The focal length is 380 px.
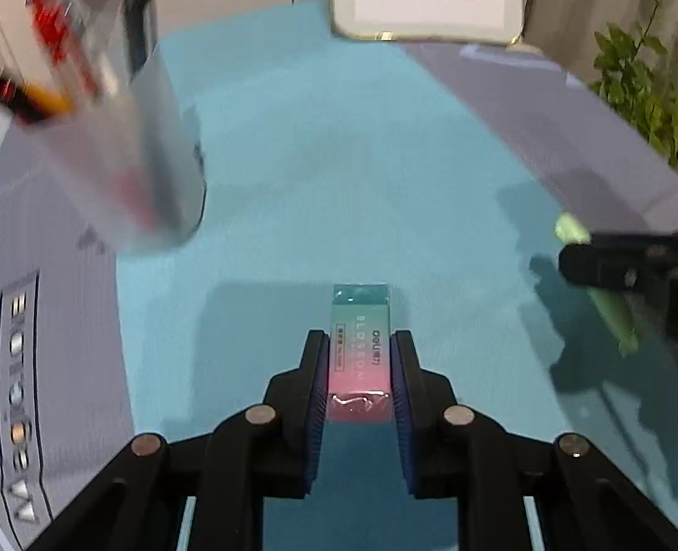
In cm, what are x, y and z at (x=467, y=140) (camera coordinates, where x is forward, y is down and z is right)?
(22.6, -8.8, 8.4)

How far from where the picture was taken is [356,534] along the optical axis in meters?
0.119

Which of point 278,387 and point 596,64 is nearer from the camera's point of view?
point 278,387

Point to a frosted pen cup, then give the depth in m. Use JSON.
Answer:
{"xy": [133, 159], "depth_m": 0.141}

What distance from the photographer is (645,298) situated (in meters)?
0.090

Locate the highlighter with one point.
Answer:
(605, 295)

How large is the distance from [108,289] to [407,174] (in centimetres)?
18.1

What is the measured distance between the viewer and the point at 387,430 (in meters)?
0.140

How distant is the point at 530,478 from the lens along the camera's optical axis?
6.2 centimetres

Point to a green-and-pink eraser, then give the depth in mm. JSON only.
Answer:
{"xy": [359, 339], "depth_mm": 119}

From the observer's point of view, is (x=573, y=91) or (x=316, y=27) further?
(x=316, y=27)

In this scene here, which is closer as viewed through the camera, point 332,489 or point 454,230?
point 332,489

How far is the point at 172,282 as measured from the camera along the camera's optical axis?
18.0 cm

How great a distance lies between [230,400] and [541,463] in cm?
12.2

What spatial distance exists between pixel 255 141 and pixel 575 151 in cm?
22.3

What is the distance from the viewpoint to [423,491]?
0.220ft

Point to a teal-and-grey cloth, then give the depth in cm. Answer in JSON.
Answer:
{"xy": [338, 166], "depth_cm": 21.7}

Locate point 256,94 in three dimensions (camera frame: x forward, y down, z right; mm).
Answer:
(262, -137, -65)

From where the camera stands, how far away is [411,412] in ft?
0.261

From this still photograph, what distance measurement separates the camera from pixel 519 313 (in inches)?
6.40

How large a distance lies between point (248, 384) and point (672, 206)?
295mm
